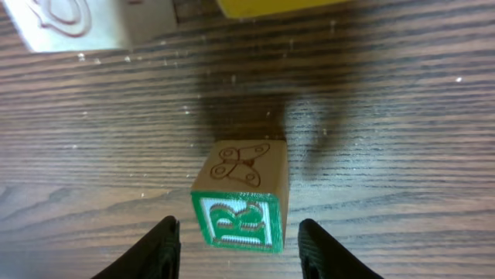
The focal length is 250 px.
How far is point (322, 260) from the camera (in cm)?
6.9
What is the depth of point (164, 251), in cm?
7.6
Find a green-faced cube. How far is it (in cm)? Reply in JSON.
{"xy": [240, 193], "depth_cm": 8.0}
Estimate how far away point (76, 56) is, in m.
0.099
